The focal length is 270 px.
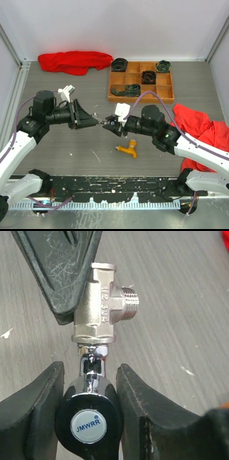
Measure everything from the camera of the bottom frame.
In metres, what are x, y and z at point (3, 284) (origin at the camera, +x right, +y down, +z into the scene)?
(-0.188, -0.102, 0.439)

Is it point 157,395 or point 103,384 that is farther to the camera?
point 103,384

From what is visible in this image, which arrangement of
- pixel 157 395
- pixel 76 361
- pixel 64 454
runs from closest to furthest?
pixel 157 395 < pixel 64 454 < pixel 76 361

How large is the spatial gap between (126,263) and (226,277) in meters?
0.226

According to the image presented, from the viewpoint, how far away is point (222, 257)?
62.4 cm

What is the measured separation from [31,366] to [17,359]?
23mm

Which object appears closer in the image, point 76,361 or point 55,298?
point 55,298

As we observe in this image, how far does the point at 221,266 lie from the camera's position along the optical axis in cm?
60.8

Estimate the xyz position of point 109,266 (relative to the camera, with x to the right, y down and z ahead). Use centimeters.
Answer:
(-0.3, -4.1, 13.9)

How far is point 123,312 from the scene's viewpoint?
0.148m

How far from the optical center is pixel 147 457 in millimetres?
70

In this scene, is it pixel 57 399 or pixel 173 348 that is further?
pixel 173 348

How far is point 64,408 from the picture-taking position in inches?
4.45

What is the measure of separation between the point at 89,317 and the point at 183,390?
331 millimetres

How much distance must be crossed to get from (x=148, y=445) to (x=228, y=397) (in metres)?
0.419

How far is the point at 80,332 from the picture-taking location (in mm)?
134

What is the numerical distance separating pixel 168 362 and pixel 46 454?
36.7cm

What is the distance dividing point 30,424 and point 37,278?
0.250 ft

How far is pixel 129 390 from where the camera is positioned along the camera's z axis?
0.105 meters

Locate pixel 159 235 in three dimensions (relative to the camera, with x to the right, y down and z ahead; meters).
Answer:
(0.102, -0.251, 0.611)

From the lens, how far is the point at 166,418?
76mm

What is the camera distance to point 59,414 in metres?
0.113

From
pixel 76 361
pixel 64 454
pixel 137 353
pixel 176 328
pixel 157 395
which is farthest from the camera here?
pixel 176 328
